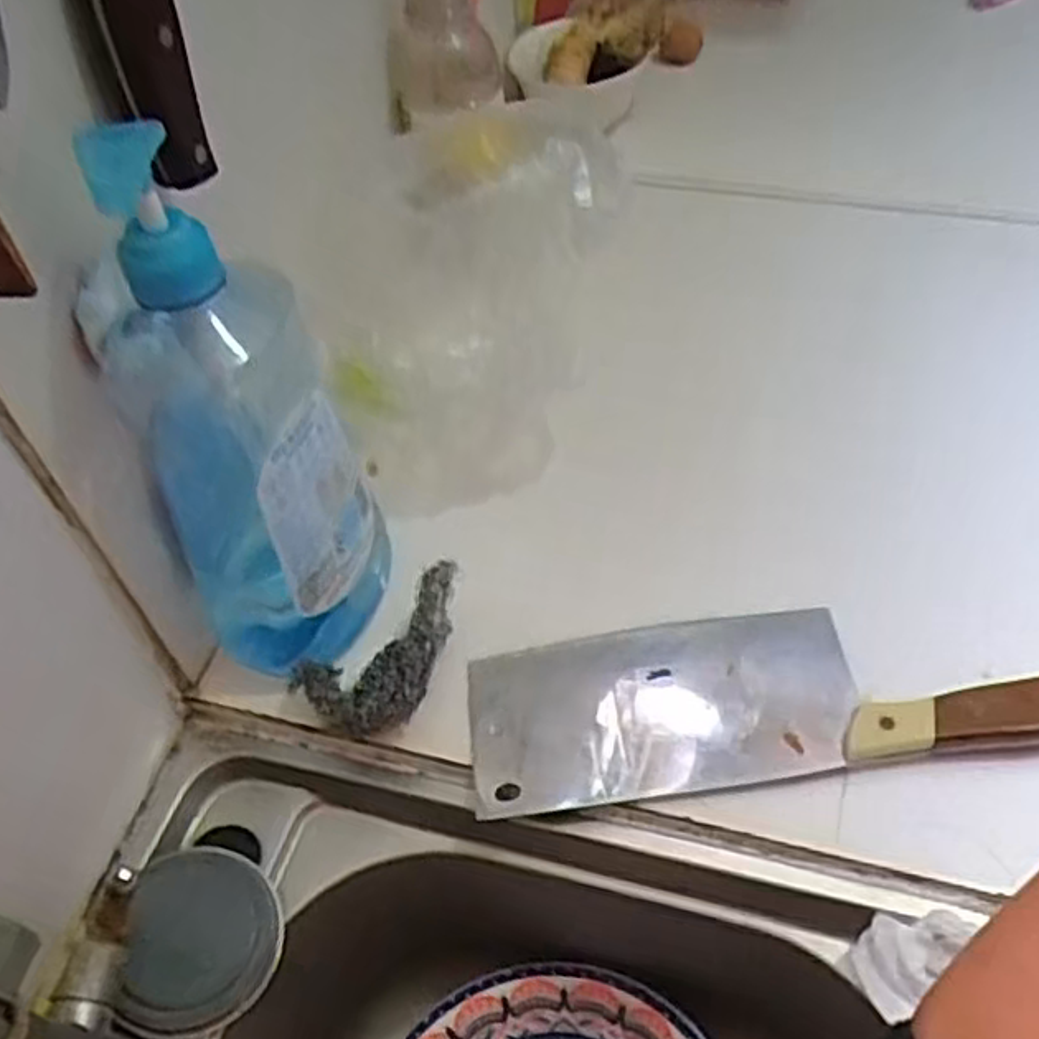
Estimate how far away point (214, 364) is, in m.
0.423
